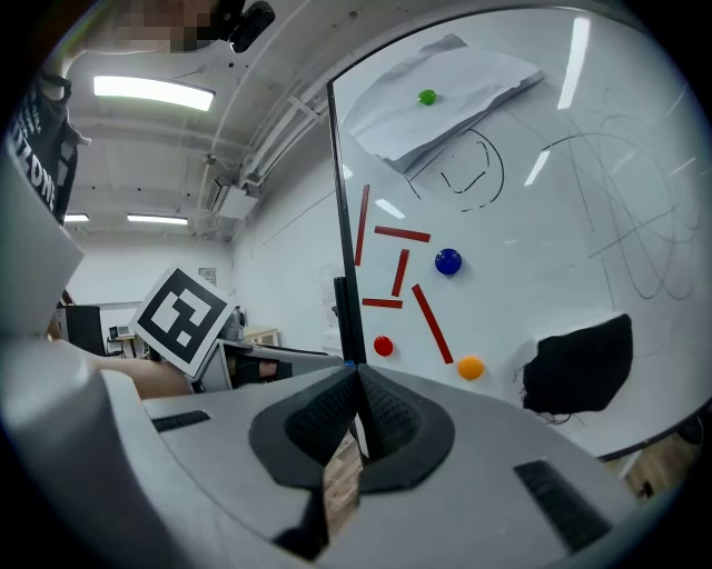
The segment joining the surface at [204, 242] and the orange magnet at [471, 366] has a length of 528.5 cm.
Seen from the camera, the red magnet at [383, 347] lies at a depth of 22.6 cm.
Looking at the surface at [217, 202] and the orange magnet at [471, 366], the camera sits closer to the orange magnet at [471, 366].
